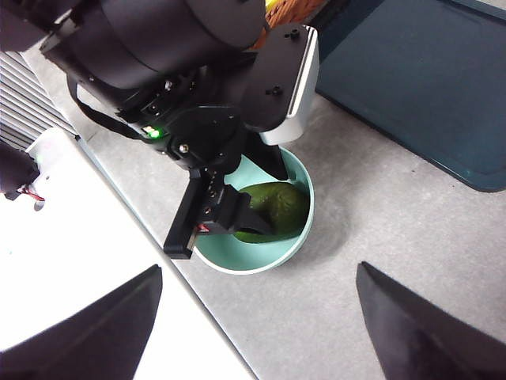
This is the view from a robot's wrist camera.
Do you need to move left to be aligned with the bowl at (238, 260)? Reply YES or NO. YES
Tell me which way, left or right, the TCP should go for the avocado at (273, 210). The side of the gripper that the avocado at (273, 210) is on is the right.
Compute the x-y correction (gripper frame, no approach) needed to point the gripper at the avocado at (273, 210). In the gripper's own frame, pointing the fingers straight at the avocado at (273, 210) calls for a shift of 1.1cm right and 5.3cm down.
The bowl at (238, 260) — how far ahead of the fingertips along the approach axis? Moving straight along its axis, the tool tip reaches the level of the bowl at (238, 260) after 17.3cm.
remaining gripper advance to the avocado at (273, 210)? Ignoring sideways offset, the avocado at (273, 210) is ahead of the fingertips along the approach axis by 16.8cm.
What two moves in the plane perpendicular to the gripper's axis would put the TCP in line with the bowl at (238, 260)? In the gripper frame, pointing the fingers straight at the bowl at (238, 260) calls for a shift of 2.0cm left and 10.4cm down.
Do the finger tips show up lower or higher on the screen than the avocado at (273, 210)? In the 2D image, the finger tips appear lower than the avocado at (273, 210).
